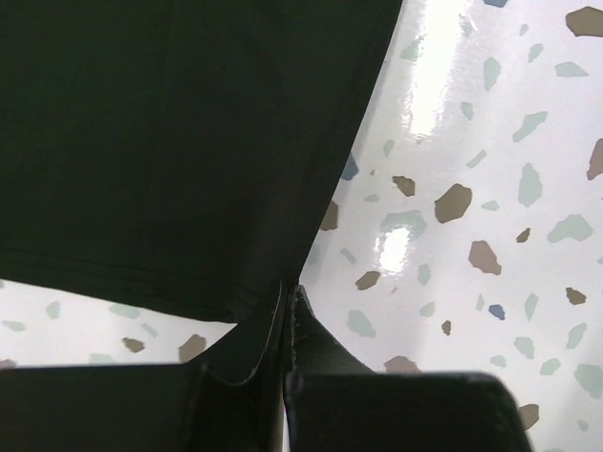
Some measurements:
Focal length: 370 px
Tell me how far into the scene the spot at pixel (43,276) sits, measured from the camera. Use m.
0.203 m
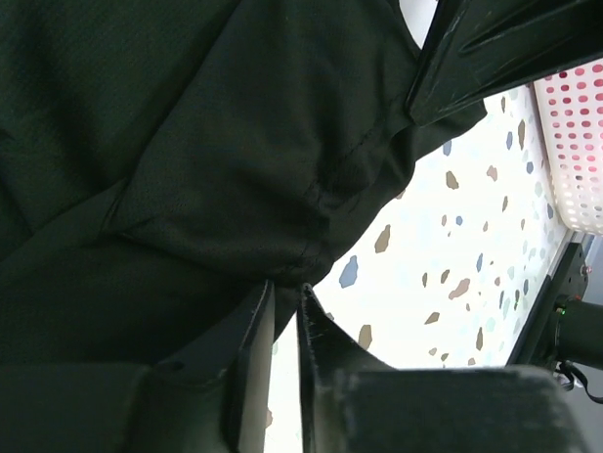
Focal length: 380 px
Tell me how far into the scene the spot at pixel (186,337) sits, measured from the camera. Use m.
0.138 m
